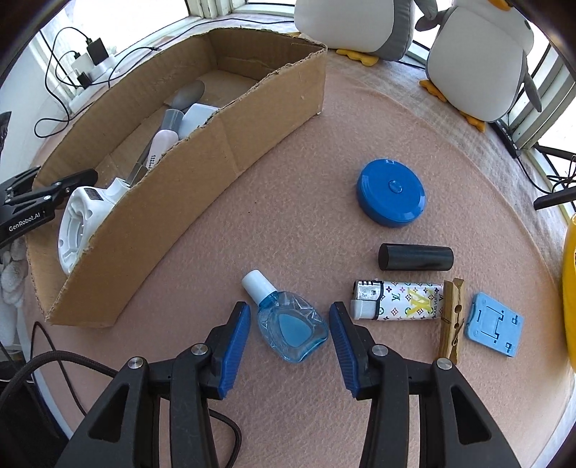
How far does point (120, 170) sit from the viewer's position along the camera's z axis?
0.514 feet

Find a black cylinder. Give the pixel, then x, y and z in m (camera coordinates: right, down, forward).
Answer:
[416,257], at (0.076, 0.004, 0.118)

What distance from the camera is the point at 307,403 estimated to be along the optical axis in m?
0.111

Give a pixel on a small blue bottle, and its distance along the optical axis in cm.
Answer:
(288, 320), 11.2 cm

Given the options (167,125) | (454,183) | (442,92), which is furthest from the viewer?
(442,92)

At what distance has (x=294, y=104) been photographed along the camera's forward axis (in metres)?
0.128

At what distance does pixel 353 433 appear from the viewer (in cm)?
10.3

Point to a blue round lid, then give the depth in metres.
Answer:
[391,198], 0.130 metres

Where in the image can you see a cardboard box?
(230, 144)

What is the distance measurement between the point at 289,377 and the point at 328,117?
0.199m

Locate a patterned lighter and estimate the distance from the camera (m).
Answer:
(396, 301), 0.115 m

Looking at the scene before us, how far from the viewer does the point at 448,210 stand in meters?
0.141

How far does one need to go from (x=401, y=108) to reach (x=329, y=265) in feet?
0.596

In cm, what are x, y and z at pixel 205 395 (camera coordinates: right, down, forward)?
(-2.9, 5.0, 6.2)

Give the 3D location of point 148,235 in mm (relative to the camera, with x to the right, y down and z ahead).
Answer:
(-78, -8, 106)

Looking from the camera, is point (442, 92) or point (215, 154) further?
point (442, 92)

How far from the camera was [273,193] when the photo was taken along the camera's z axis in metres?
0.147

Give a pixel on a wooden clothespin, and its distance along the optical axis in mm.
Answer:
[452,320], 101 mm

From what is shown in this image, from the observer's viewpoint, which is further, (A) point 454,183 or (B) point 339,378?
(A) point 454,183

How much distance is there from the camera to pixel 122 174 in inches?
6.08

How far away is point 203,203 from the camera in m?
0.133

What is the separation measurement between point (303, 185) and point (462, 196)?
139 millimetres

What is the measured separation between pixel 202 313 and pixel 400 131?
215 millimetres
